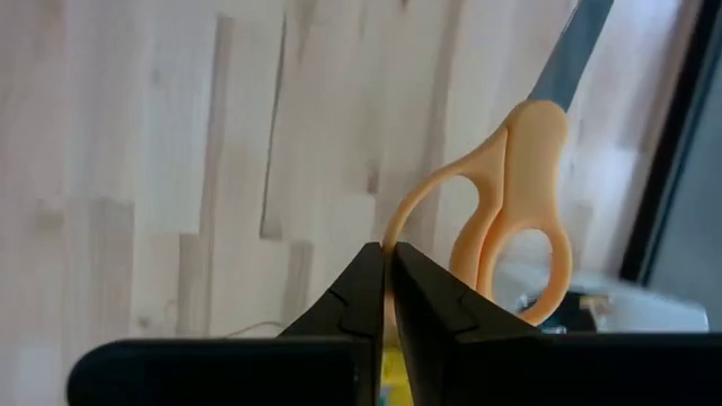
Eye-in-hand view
Which is nearest the camera out of the point at (x=348, y=318) and the point at (x=333, y=237)? Answer in a sentence.
Comparing the point at (x=348, y=318) with the point at (x=333, y=237), the nearer to the camera is the point at (x=348, y=318).
Guess how far the point at (x=76, y=164) is from the lens. A rough figure will do. Answer in a sentence.
The distance from the camera to the point at (x=76, y=164) is 10 inches.
Less than 5.5 inches between the lens and the point at (x=17, y=88)? Yes or no?
no
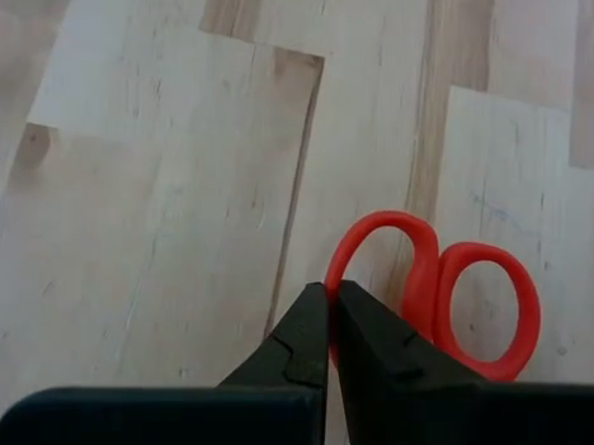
Which is nearest the camera out of the point at (x=380, y=330) and the point at (x=254, y=47)? Answer in a sentence.
Comparing the point at (x=380, y=330) with the point at (x=254, y=47), the nearer to the camera is the point at (x=380, y=330).
Guess how far the point at (x=546, y=27) is from the lens. A rough figure will do. Answer in a sentence.
The distance from the camera to the point at (x=546, y=27) is 6 inches.
Less than 2 inches between the lens and the point at (x=297, y=118)? Yes or no?
no
